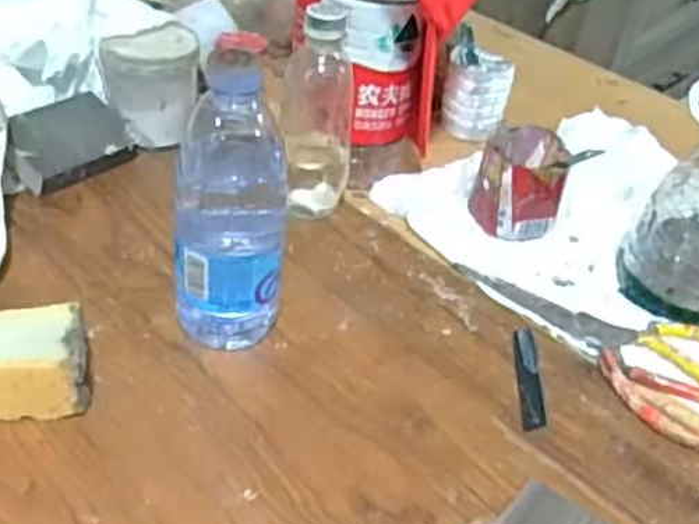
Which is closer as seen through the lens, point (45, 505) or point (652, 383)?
point (45, 505)

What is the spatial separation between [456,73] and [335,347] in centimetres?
35.6

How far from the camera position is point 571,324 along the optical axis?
0.612 metres

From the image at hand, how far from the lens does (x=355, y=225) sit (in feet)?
2.278

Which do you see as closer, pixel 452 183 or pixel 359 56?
pixel 359 56

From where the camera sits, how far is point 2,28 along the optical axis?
721 mm

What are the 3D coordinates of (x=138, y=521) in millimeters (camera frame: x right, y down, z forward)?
(-115, 142, 440)

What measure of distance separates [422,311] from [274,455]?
0.590 ft

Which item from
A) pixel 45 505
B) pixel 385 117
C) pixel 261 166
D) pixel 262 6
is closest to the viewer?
pixel 45 505

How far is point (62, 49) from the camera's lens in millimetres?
731

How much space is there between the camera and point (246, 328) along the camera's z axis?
0.565 m

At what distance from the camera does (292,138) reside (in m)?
0.707

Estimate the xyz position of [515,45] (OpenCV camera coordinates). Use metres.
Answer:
(0.210, -0.275, 1.066)

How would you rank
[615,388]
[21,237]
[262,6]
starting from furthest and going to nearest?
1. [262,6]
2. [21,237]
3. [615,388]

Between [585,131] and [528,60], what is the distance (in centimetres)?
20.8

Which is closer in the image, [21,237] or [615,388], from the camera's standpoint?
[615,388]

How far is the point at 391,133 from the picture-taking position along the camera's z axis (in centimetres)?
73.7

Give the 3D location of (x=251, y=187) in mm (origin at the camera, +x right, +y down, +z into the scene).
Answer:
(-59, -45, 498)

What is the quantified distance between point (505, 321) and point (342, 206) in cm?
18.4

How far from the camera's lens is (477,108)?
0.807 metres

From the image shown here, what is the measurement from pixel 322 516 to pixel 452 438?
102 mm

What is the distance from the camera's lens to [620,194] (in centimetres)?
77.4

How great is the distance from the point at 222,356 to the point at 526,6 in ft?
3.944
